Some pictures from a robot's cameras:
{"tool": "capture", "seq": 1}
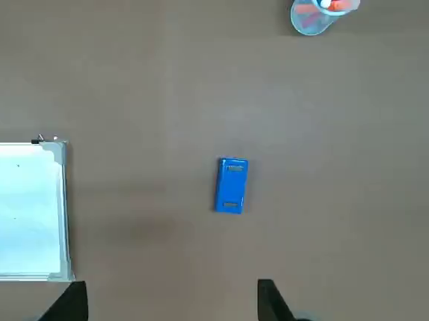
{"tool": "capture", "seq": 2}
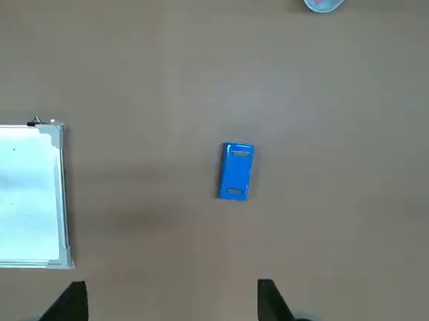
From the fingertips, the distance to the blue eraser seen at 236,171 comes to 41 cm.
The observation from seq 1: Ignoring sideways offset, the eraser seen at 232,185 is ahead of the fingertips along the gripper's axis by 41 cm.
